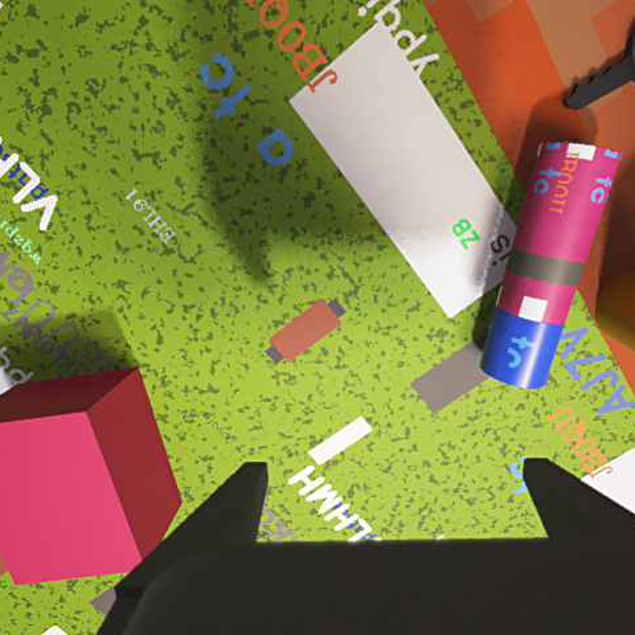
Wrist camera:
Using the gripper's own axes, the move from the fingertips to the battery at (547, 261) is 4 cm to the right, 5 cm up and 3 cm forward.
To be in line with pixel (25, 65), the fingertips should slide 10 cm to the left.
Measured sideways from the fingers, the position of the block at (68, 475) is 10 cm to the left.
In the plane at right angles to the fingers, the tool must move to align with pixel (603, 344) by 8 cm to the right and 1 cm up.
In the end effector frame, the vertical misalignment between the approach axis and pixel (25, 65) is 10 cm up.
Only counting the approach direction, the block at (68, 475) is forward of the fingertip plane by 2 cm.
